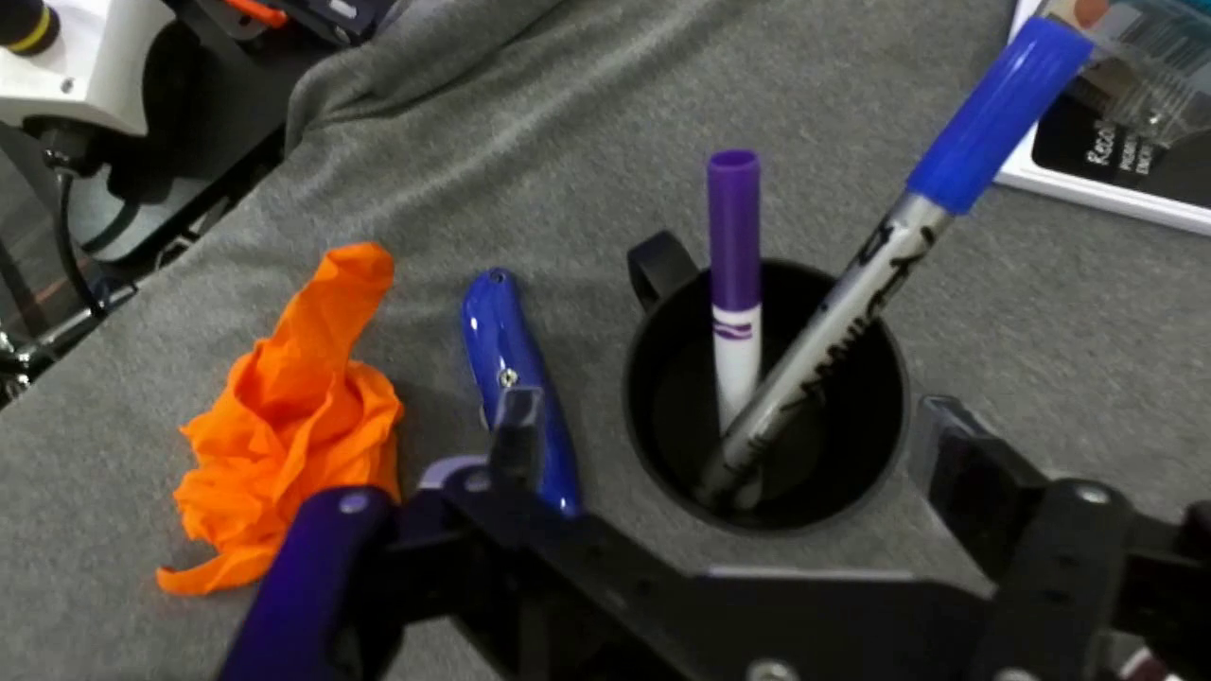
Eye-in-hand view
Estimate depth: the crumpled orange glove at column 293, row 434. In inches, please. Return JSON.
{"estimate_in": 11.5}

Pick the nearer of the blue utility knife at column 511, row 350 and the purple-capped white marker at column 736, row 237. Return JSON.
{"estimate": "purple-capped white marker"}

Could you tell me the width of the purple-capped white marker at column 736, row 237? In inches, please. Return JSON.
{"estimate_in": 0.6}

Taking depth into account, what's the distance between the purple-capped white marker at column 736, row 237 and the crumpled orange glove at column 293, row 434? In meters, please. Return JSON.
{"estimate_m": 0.206}

